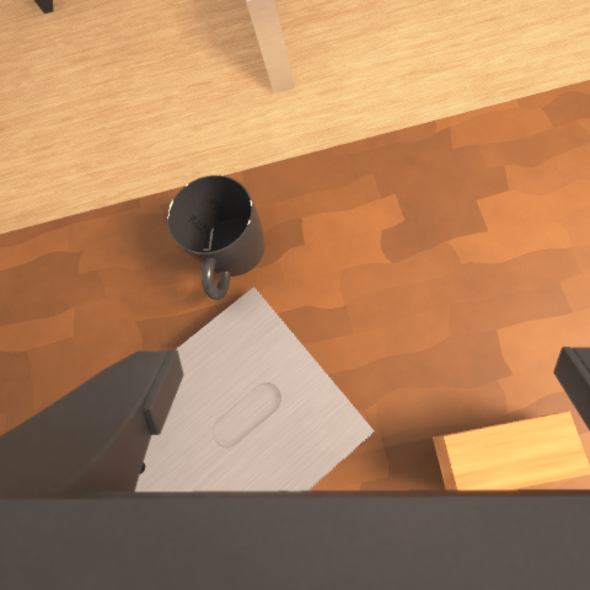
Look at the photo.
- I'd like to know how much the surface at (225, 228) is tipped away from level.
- 2°
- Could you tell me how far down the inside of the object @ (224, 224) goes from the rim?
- 6.2 centimeters
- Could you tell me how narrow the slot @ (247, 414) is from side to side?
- 2.5 centimeters
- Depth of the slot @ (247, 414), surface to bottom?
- 0.4 centimeters
